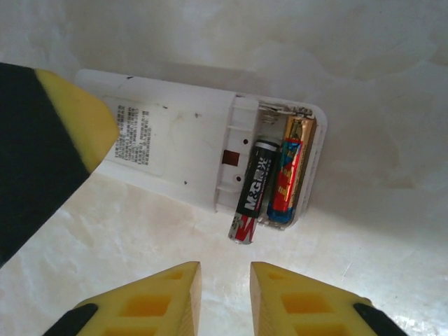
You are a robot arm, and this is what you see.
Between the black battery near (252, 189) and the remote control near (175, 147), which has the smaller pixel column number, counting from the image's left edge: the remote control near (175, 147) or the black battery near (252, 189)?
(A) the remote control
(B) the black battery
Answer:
(A) the remote control
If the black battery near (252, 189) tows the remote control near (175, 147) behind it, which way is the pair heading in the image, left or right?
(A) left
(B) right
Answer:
(B) right
